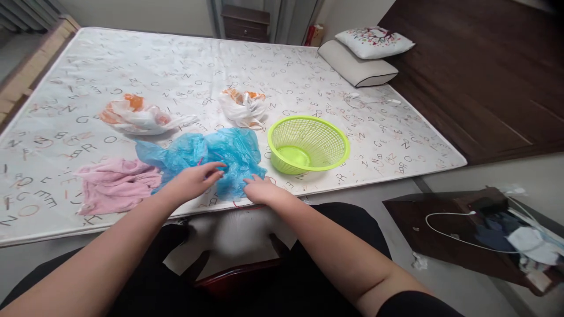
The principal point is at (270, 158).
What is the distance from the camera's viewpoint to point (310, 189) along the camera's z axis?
556 mm

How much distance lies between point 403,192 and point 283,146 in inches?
51.57

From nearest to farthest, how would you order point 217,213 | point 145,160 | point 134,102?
1. point 145,160
2. point 134,102
3. point 217,213

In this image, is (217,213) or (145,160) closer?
(145,160)

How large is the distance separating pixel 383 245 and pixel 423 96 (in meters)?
1.262

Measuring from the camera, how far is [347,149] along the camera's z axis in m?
0.415

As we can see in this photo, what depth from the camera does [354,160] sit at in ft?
2.200

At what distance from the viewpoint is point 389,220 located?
95.1 centimetres

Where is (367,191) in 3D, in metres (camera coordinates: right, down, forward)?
(0.747, 0.335, 1.058)

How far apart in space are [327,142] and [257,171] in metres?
0.296

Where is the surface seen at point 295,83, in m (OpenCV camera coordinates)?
(0.161, -0.653, 0.885)

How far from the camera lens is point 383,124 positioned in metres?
0.840

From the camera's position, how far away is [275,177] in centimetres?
56.3

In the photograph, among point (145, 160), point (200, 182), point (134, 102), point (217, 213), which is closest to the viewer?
point (200, 182)

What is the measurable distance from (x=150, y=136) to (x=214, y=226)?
2.262ft

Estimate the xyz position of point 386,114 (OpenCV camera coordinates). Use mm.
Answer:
(757, -388, 892)

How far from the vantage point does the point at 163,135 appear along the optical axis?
58.3 cm

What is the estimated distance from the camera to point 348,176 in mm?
614

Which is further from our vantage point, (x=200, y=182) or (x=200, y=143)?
(x=200, y=143)

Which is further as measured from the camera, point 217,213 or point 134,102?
point 217,213

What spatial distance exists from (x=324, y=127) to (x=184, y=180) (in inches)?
17.96

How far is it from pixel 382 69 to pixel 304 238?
1.379 meters

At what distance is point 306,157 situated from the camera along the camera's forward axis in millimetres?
627
